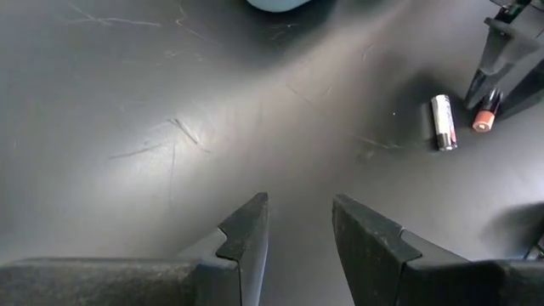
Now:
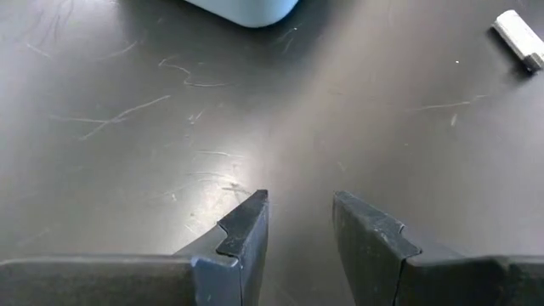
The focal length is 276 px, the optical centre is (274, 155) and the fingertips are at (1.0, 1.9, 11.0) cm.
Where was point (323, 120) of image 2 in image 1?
[273, 107]
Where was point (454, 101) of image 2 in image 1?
[377, 141]
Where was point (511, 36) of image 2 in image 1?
[437, 114]
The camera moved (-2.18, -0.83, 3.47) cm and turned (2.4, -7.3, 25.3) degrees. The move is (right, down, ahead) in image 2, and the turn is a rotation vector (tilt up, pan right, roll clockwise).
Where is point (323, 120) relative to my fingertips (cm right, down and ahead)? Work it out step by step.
Same point in image 1: (273, 107)
Lens distortion: small
With the camera's turn undone = (273, 107) rotated by (-2.4, 7.3, -25.3) degrees = (289, 116)
Shift in x = 289 - 323 = -34 px
Pixels from centre = 289 - 274 = 15 px
Depth = (focal length · move right - pixels from centre · move ahead) / shift = (276 · (-2.18) - 15 · 3.47) / (-34) = (-601.68 - 52.05) / (-34) = -653.73 / (-34) = 19.2 cm
Right of the camera = (x - centre x) · depth / focal length = (323 - 274) · 19.2 / 276 = 3.4 cm
Down from the camera = (y - centre y) · depth / focal length = (120 - 155) · 19.2 / 276 = -2.4 cm
From the fingertips = (right, down, depth) - fingertips = (3.4, -2.4, 19.2) - (1.0, 1.9, 11.0) = (2.4, -4.3, 8.2) cm
Between the fingers? no
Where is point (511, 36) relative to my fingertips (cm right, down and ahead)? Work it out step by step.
Same point in image 1: (437, 114)
Lens distortion: small
With the camera's turn undone = (437, 114) rotated by (-2.4, 7.3, -25.3) degrees = (451, 44)
Shift in x = 451 - 511 = -60 px
Pixels from centre = 451 - 274 = 177 px
Depth = (focal length · move right - pixels from centre · move ahead) / shift = (276 · (-2.18) - 177 · 3.47) / (-60) = (-601.68 - 614.19) / (-60) = -1215.87 / (-60) = 20.3 cm
Right of the camera ≈ 17.7 cm
Down from the camera ≈ -8.9 cm
From the fingertips = (right, down, depth) - fingertips = (17.7, -8.9, 20.3) - (1.0, 1.9, 11.0) = (16.7, -10.8, 9.3) cm
Between the fingers? no
